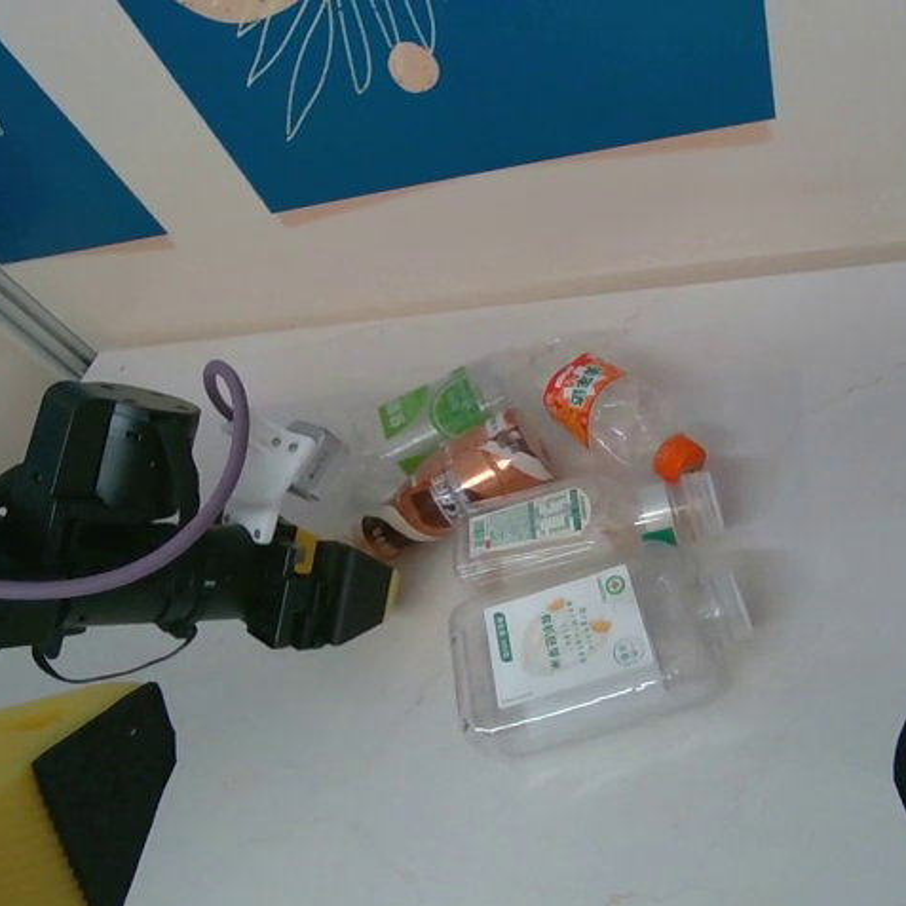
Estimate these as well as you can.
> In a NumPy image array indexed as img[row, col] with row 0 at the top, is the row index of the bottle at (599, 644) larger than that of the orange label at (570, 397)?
Yes.
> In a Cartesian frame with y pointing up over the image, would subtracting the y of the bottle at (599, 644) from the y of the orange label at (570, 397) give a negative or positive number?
Positive.
